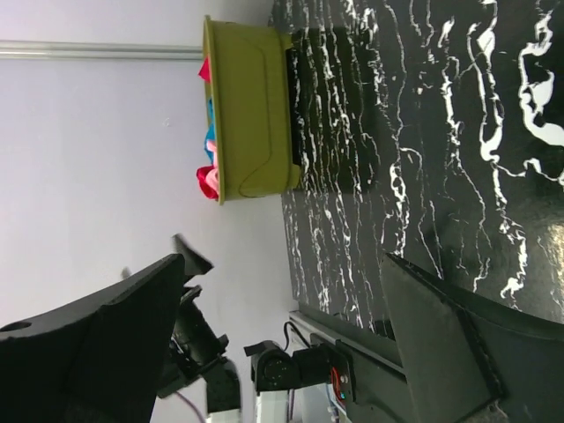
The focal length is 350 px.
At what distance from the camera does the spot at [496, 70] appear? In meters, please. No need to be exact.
0.24
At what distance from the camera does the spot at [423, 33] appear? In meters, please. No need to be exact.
0.31
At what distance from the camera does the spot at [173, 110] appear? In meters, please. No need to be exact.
0.92
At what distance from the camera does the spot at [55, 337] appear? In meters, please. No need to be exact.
0.07
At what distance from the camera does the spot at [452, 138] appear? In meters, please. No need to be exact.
0.29
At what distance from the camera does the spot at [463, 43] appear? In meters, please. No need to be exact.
0.27
